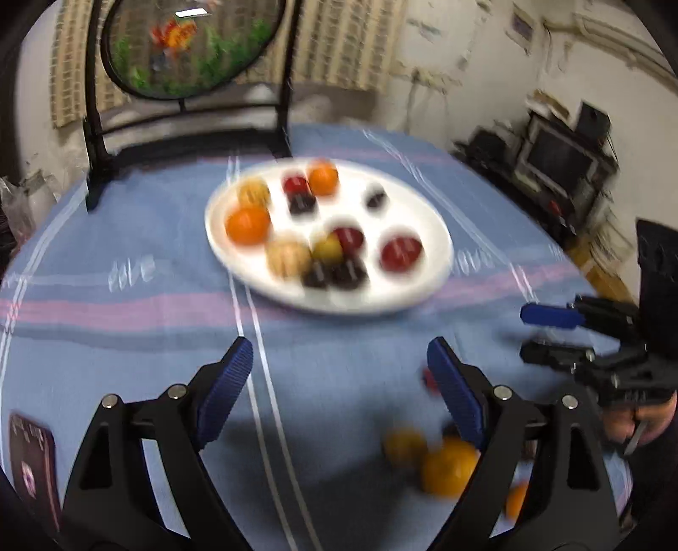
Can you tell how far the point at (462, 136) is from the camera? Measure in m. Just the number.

1.201

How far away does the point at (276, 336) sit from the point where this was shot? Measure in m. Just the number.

0.183

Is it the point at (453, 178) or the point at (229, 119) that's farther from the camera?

point at (229, 119)

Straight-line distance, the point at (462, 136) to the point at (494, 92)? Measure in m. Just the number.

0.378

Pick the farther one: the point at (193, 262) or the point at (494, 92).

point at (494, 92)

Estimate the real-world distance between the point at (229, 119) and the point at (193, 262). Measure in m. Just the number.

0.929

